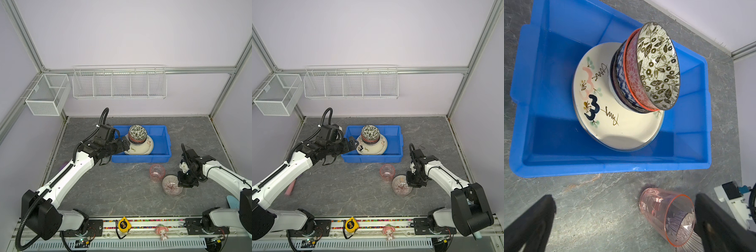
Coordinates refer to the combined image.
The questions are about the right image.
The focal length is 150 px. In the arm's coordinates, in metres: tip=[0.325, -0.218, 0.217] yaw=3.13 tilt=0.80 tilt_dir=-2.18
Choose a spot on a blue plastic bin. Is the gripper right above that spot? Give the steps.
Blue plastic bin: at (569, 168)
Spot straight below the gripper: (564, 168)
Gap right in the picture ≈ -0.012 m, ignoring height (the point only appears right of the landing spot because of the viewpoint)
Gap up in the picture ≈ 0.010 m
Picture right, in the arm's axes = (cos(yaw), sin(yaw)) = (cos(3.13), sin(3.13)) = (-1.000, 0.012)
Picture up, in the arm's axes = (-sin(yaw), cos(yaw)) = (-0.012, -1.000)
Move = gap right × picture right + gap up × picture up = -0.012 × (-1.000, 0.012) + 0.010 × (-0.012, -1.000) = (0.012, -0.010) m
New position = tip + move = (0.325, -0.218) + (0.012, -0.010) = (0.337, -0.228) m
Length of the move = √(0.012² + (-0.010)²) = 0.016 m
Lined up (within 0.02 m)? 0.016 < 0.02, so yes
